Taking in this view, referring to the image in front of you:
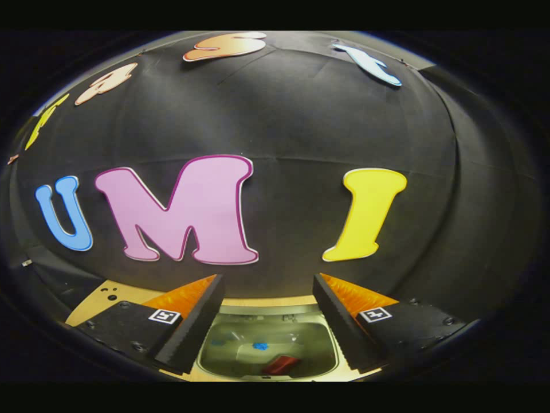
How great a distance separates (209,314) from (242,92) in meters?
0.326

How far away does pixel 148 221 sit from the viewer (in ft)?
0.955

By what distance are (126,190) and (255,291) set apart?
1.440 ft

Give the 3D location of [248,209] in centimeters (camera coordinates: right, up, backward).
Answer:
(-4.6, -0.5, -31.0)

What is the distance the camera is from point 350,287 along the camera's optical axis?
0.106 metres

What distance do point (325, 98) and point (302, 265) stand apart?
0.412 m

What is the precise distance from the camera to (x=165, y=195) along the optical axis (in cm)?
27.7

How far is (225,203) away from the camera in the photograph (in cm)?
29.8

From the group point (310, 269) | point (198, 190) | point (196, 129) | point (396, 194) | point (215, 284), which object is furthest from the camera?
point (310, 269)

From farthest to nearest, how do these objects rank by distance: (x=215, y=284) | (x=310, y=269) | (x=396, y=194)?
(x=310, y=269)
(x=396, y=194)
(x=215, y=284)

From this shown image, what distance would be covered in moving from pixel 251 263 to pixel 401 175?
42.4cm

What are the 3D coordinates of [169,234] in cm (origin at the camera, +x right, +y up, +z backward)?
(-22.1, -6.2, -30.9)

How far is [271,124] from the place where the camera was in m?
0.250

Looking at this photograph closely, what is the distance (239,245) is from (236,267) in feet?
0.252

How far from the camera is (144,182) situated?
0.261m

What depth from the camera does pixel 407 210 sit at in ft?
1.173

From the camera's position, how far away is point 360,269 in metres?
0.434

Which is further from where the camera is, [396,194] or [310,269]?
[310,269]

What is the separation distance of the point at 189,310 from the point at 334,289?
0.330 ft

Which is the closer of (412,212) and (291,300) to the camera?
(412,212)

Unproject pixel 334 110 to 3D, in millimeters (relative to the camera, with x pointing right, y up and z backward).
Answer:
(108, 199, -247)

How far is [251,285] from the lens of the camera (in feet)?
1.348

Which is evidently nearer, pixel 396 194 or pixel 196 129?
pixel 196 129
